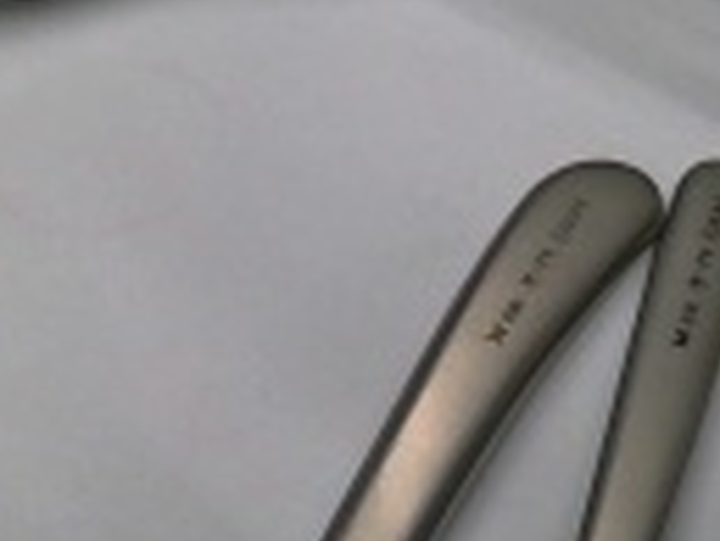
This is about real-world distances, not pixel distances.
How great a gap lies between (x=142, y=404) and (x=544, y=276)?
57 millimetres

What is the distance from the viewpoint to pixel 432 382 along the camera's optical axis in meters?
0.156

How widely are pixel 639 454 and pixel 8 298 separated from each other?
0.300 feet

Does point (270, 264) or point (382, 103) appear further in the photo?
point (382, 103)

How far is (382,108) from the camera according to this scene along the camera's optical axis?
197 mm

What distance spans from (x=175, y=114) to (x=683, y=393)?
3.67 inches

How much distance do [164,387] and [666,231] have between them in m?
0.073

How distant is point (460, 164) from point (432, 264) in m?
0.021

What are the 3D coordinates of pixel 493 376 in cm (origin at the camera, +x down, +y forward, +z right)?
(1.4, 15.7, 1.7)

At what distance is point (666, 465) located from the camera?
0.147m

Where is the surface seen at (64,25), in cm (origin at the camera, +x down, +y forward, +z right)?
(-4.4, 21.7, -5.3)

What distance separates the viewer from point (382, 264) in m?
0.175

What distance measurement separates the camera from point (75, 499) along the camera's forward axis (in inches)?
6.03

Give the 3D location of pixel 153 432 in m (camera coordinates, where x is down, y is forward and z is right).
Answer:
(0.021, 0.159, -0.027)

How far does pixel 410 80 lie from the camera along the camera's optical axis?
0.656 ft

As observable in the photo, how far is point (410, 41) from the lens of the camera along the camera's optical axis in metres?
0.207

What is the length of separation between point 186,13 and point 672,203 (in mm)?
92

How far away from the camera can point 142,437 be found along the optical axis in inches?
6.23

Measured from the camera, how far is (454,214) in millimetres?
181
